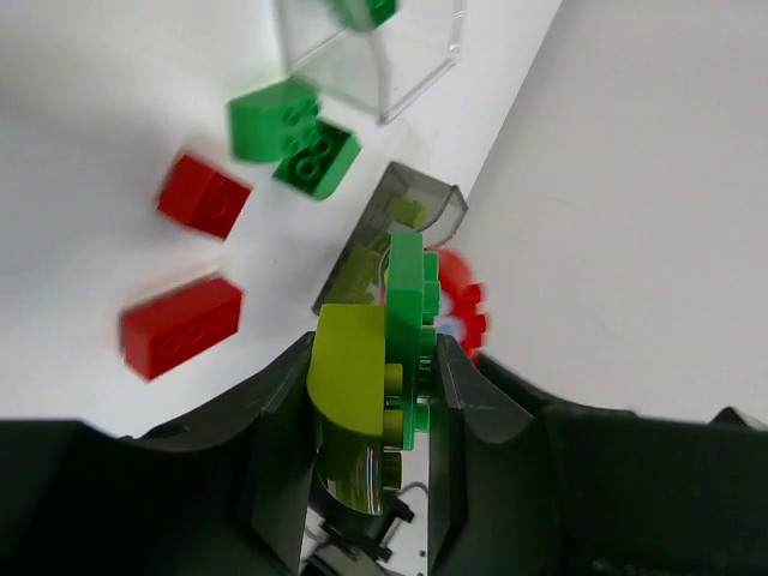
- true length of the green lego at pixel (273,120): 0.05 m
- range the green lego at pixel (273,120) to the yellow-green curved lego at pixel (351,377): 0.17 m
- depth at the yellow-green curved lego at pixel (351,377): 0.11 m
